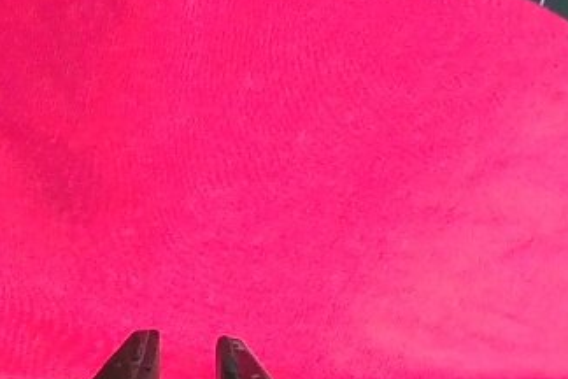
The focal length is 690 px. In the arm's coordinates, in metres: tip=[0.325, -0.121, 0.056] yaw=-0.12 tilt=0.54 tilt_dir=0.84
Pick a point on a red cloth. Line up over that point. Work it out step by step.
Red cloth: pixel (2, 102)
Going straight down, the gripper lands at: (138, 268)
Error right in the picture ≈ -0.032 m
Error up in the picture ≈ 0.047 m
Picture right, in the arm's axes = (cos(yaw), sin(yaw)) = (cos(-0.12), sin(-0.12)) = (0.993, -0.120)
Picture up, in the arm's axes = (-sin(yaw), cos(yaw)) = (0.120, 0.993)
Move = error right × picture right + error up × picture up = -0.032 × (0.993, -0.120) + 0.047 × (0.120, 0.993) = (-0.026, 0.051) m
Goal = tip + move = (0.325, -0.121) + (-0.026, 0.051) = (0.299, -0.070) m
Length of the move = √((-0.026)² + 0.051²) = 0.057 m
Already lined up (within 0.02 m)? 0.057 ≥ 0.02, so no
